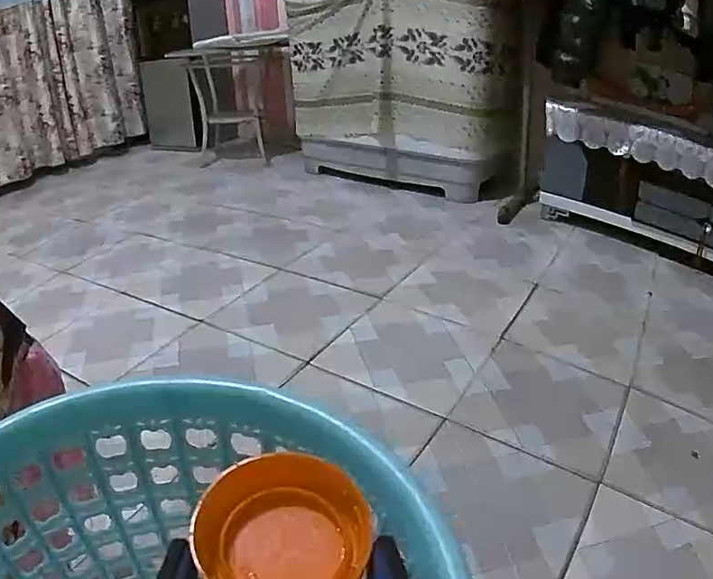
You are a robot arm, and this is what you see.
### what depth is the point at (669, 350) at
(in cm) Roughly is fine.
roughly 117 cm

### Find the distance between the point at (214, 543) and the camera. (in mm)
roughly 102 mm

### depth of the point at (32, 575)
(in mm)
roughly 226 mm

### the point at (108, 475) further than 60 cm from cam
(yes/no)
no

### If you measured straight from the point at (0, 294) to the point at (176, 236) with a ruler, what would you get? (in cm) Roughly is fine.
roughly 58 cm

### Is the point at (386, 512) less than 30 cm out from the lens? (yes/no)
yes

